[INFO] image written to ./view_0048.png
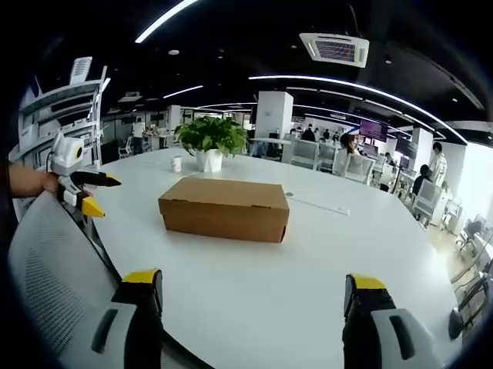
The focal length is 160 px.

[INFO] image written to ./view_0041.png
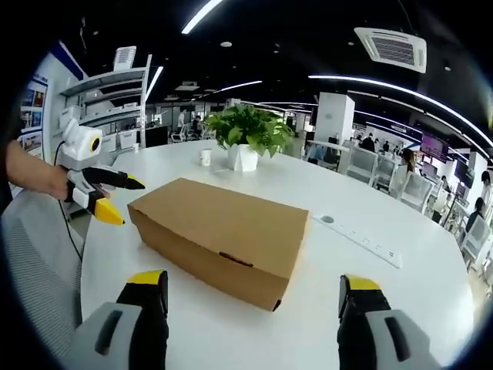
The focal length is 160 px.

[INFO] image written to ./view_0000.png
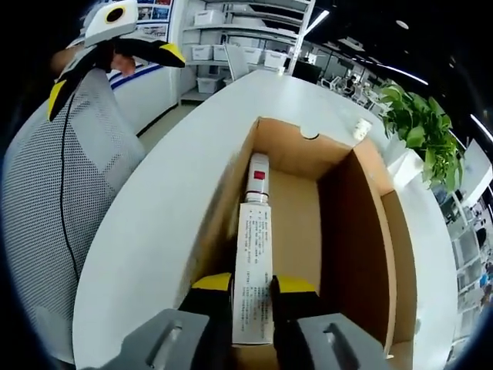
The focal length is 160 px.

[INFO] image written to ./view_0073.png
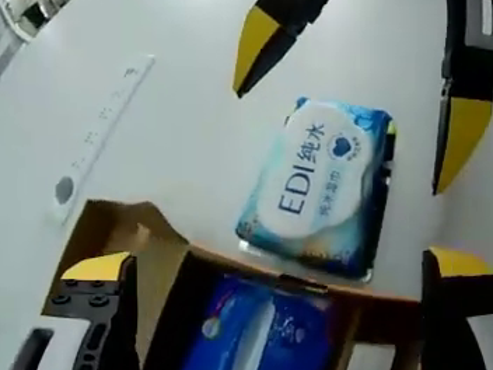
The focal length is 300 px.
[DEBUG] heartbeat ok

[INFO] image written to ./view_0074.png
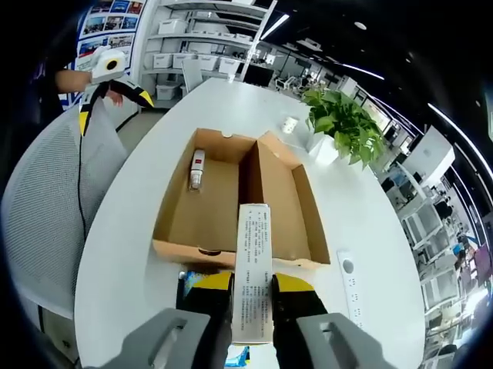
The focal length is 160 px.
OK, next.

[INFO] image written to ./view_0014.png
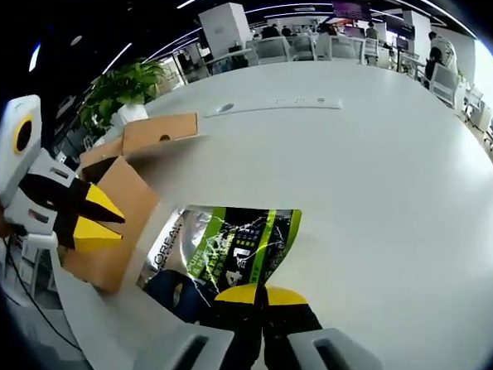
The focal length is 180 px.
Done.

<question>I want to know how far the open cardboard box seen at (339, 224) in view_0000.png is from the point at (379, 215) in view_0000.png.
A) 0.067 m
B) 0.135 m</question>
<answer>A</answer>
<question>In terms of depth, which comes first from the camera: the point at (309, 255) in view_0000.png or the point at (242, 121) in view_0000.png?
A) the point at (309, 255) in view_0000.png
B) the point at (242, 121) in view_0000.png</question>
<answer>A</answer>
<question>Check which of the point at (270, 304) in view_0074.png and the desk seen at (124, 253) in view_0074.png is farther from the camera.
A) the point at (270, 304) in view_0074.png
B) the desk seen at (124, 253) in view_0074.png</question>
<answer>B</answer>
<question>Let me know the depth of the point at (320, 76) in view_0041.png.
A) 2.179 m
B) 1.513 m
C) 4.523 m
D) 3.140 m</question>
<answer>D</answer>
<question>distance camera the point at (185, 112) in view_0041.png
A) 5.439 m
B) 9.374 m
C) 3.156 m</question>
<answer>A</answer>
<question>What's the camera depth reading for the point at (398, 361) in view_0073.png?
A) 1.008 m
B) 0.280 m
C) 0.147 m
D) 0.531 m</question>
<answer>C</answer>
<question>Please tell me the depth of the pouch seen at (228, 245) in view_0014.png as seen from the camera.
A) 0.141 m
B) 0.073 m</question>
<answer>A</answer>
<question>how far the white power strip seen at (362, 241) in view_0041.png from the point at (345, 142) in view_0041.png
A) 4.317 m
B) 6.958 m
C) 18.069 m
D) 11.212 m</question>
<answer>A</answer>
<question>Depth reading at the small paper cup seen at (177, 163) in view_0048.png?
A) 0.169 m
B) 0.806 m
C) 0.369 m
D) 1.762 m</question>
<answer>B</answer>
